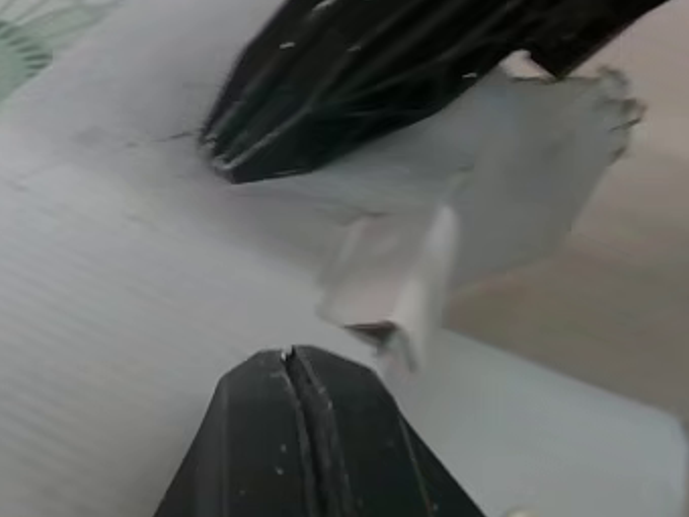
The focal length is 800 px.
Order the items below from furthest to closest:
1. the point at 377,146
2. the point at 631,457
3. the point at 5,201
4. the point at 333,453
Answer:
1. the point at 631,457
2. the point at 377,146
3. the point at 5,201
4. the point at 333,453

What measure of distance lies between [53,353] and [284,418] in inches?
1.60

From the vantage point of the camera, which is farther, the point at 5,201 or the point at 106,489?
the point at 5,201

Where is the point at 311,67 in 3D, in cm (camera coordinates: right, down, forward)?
(-0.6, -3.2, 13.8)

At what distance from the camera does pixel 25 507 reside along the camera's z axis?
0.087 metres

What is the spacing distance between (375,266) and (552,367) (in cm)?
12.8

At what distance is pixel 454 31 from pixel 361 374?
0.245 ft

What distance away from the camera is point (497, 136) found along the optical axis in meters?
0.178

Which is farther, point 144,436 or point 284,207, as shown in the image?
point 284,207

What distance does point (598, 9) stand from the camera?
0.542 feet

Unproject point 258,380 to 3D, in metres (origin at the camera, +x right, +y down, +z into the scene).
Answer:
(-0.010, 0.014, 0.091)

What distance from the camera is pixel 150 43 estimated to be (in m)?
0.164

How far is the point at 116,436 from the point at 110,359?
0.48 inches

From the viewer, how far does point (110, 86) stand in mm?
151

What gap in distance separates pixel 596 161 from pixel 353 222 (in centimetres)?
12.0

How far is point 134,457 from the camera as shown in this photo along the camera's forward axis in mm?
94

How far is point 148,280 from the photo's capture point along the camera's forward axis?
116mm

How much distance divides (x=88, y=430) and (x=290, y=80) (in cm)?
7.1

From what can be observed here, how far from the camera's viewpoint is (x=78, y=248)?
0.386ft

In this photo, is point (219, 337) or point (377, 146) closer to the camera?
point (219, 337)

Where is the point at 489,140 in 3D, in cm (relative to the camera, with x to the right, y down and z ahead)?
(2.9, -2.4, 17.3)

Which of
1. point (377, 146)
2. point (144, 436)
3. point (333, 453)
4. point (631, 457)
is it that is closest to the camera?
point (333, 453)

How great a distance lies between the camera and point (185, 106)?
150 mm
